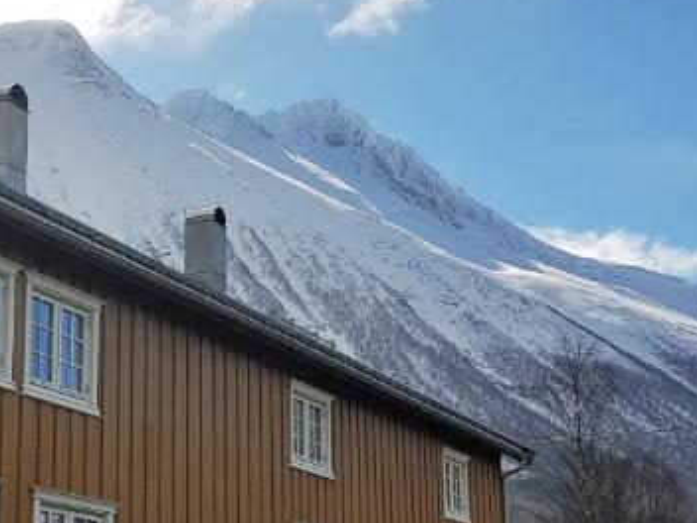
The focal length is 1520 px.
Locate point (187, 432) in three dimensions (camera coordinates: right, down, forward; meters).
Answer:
(-1.93, 2.05, 17.96)

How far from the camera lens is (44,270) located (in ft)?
50.9

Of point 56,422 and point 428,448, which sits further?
point 428,448

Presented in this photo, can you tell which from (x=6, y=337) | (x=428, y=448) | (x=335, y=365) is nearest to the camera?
(x=6, y=337)

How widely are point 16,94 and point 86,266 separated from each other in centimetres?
311

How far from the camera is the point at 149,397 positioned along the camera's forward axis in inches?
679

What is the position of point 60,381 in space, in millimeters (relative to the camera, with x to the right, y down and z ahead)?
(-3029, 1258, 15710)

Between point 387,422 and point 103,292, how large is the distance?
8.22 m

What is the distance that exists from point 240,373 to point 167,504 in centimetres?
265

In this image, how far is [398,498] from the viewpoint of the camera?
78.2 ft

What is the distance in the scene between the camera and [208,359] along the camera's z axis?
18748mm

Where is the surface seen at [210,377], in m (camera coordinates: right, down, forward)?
(-1.71, 1.44, 18.72)

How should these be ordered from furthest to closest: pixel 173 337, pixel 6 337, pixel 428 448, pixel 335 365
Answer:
pixel 428 448, pixel 335 365, pixel 173 337, pixel 6 337

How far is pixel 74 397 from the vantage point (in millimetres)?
15780

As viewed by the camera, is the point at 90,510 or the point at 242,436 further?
the point at 242,436

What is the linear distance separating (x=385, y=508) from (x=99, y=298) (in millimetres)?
8294

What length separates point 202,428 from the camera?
60.2 ft

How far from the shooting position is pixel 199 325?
18.6 m

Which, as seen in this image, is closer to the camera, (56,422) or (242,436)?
(56,422)

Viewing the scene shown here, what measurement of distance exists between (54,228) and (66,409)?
1.93 metres

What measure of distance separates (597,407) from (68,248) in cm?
4298

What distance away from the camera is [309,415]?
21.6 m

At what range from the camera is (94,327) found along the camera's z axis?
16319mm
